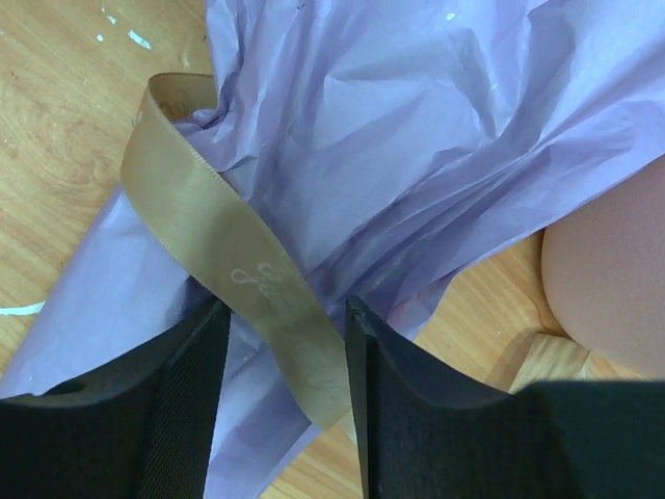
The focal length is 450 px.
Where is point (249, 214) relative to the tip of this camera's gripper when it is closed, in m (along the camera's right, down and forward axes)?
(-0.007, -0.028, -0.029)

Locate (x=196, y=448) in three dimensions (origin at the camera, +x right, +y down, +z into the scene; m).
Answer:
(-0.033, 0.048, 0.105)

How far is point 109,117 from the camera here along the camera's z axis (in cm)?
15.9

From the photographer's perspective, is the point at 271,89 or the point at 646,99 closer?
the point at 271,89

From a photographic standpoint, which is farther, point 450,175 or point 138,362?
point 450,175

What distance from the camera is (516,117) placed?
13.8cm

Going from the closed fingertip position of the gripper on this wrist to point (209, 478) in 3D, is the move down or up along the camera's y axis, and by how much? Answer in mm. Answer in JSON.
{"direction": "down", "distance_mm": 65}

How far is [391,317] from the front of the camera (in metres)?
0.147

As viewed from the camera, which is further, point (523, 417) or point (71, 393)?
point (71, 393)

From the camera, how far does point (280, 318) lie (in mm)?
136

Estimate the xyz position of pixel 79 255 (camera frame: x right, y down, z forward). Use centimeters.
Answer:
(-8.1, 0.2, 13.7)

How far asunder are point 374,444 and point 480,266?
0.145 meters

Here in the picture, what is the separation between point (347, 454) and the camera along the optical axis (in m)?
0.225

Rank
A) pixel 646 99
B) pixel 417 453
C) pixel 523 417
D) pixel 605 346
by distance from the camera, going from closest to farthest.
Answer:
pixel 523 417 < pixel 417 453 < pixel 646 99 < pixel 605 346

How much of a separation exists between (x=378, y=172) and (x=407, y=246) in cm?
3.0

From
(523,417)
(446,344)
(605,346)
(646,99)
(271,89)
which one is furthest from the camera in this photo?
(446,344)

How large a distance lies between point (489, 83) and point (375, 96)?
3.4 cm

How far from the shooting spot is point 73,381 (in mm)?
74

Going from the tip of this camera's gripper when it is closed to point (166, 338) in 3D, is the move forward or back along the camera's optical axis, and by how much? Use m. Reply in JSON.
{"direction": "back", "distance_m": 0.048}

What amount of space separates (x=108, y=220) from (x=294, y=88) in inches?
2.73

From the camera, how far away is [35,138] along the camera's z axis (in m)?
0.154

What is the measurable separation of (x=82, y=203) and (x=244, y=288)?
82 millimetres

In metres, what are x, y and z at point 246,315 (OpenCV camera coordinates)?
(-0.026, 0.020, 0.133)

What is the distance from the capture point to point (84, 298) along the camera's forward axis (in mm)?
134

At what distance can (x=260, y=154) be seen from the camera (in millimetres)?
126

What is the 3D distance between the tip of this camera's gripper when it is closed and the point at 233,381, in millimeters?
40

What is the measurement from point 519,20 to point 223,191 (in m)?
0.097
